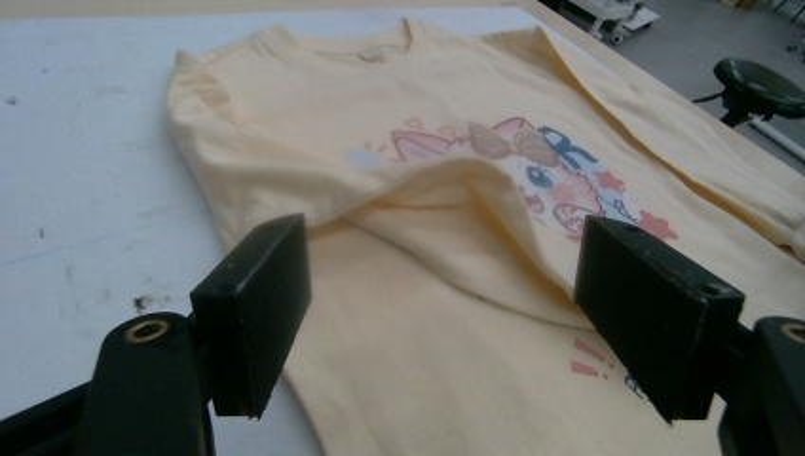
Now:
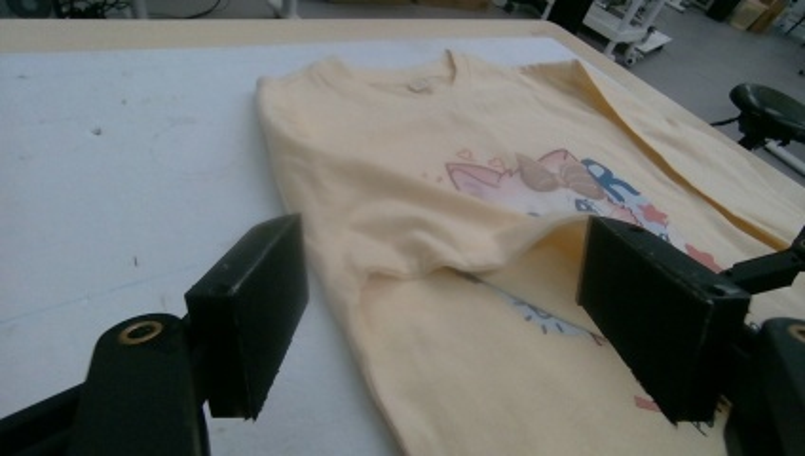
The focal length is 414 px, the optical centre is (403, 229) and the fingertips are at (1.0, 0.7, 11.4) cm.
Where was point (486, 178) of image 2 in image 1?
[434, 146]
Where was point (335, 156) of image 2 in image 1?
[270, 126]
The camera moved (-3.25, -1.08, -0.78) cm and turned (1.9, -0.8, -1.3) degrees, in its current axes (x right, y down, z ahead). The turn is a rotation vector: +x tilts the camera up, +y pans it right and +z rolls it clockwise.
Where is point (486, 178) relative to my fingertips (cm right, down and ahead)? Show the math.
Match in image 1: (434, 146)
Lens distortion: small
With the camera's turn undone = (434, 146) rotated by (-1.9, 0.8, 1.3) degrees = (441, 161)
Disparity in x = 441 - 486 = -45 px
Pixels from centre = 441 - 403 = 38 px
Depth = (focal length * move right - pixels from centre * move ahead) / disparity = (414 * (-3.25) - 38 * (-0.78)) / (-45) = (-1345.5 - (-29.64)) / (-45) = -1315.86 / (-45) = 29.2 cm
Right of the camera = (x - centre x) * depth / focal length = (486 - 403) * 29.2 / 414 = 5.9 cm
Down from the camera = (y - centre y) * depth / focal length = (178 - 229) * 29.2 / 414 = -3.6 cm
From the fingertips = (right, down, depth) - fingertips = (5.9, -3.6, 29.2) - (1.0, 0.7, 11.4) = (4.9, -4.3, 17.8) cm
If I closed now, would that point be between the fingertips? no
